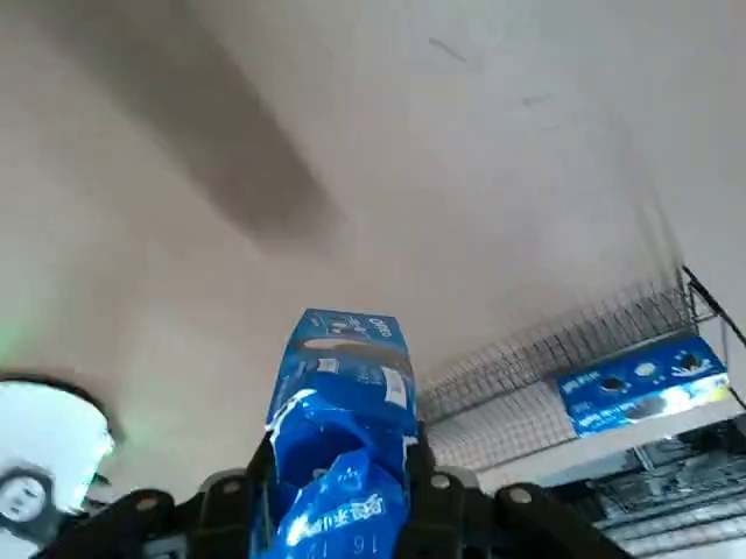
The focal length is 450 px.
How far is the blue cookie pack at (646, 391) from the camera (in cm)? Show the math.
Actual size: about 7.6 cm
Edge pixels: (633, 354), (654, 415)
Size in the image = sqrt((654 - 633)^2 + (415 - 354)^2) = 65 px
Depth = focal length * actual size / size in the image = 450 * 7.6 / 65 = 52.6 cm
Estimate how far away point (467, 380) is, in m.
0.569
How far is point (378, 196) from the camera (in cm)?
37.0
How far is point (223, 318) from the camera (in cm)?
45.6
